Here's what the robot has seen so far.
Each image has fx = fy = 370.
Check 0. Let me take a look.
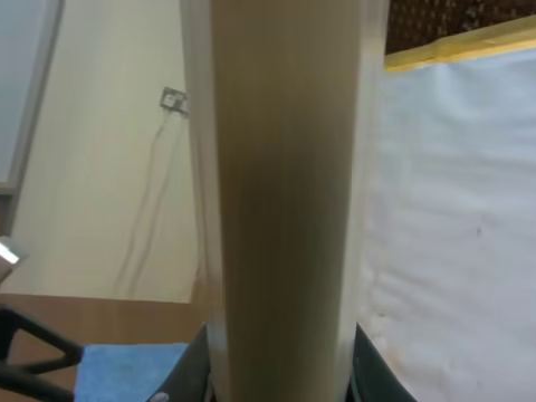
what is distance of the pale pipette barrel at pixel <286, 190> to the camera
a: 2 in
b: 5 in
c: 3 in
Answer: a
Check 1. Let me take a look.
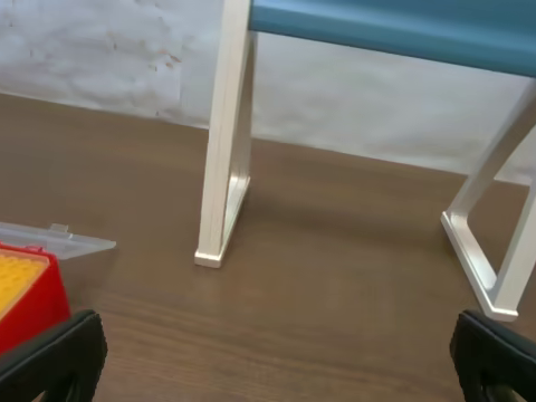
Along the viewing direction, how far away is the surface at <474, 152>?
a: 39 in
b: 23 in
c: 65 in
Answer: b
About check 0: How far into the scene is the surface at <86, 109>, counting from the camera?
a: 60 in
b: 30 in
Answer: a
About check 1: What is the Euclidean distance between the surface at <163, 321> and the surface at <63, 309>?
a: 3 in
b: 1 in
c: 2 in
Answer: a
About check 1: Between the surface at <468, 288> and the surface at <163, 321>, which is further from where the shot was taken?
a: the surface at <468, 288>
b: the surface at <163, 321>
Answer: a
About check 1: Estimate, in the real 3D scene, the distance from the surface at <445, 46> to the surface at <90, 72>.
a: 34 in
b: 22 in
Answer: b
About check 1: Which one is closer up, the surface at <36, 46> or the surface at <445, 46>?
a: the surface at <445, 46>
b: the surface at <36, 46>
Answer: a
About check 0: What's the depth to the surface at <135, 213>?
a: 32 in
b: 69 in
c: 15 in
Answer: b
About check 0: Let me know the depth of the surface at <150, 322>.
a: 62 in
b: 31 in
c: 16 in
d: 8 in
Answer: b
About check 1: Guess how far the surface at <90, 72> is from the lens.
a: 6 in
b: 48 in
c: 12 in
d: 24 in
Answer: d
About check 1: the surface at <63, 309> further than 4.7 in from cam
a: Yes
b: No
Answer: a
